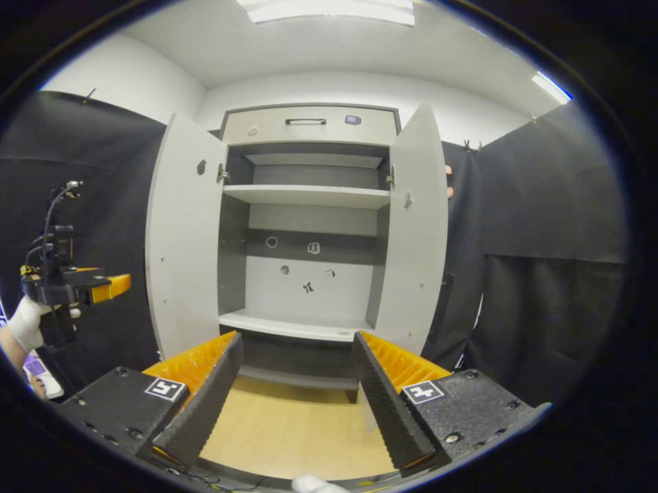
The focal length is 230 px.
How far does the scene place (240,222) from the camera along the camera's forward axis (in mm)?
772

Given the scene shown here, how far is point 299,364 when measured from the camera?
722 mm

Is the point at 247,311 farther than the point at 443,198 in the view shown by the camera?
Yes

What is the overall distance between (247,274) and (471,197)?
4.373 ft

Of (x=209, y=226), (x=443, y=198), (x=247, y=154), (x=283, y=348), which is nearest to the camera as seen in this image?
(x=443, y=198)

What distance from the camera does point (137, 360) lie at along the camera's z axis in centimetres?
73.9

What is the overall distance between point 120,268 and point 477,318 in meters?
2.082

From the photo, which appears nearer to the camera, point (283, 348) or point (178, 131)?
point (178, 131)

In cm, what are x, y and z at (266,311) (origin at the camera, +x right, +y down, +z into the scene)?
(-26.2, 31.9, 88.2)

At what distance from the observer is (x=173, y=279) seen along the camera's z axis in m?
0.372

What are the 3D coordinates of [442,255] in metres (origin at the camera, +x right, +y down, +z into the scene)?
(0.171, 0.013, 0.298)

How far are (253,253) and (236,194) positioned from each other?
34.0cm

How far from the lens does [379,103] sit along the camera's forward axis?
1233 millimetres

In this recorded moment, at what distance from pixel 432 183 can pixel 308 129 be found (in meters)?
0.418

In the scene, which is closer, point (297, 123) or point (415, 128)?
point (415, 128)

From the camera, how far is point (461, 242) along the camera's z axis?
1.098 m

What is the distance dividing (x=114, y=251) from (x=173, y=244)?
34.44 inches

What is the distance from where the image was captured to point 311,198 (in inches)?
27.48

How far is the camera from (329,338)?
600 millimetres

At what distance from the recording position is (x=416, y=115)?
0.329 meters

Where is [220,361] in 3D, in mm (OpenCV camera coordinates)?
(-59, 75, 96)

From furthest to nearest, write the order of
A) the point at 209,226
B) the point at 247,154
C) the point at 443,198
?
1. the point at 247,154
2. the point at 209,226
3. the point at 443,198

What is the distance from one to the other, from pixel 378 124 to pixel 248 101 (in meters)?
1.419
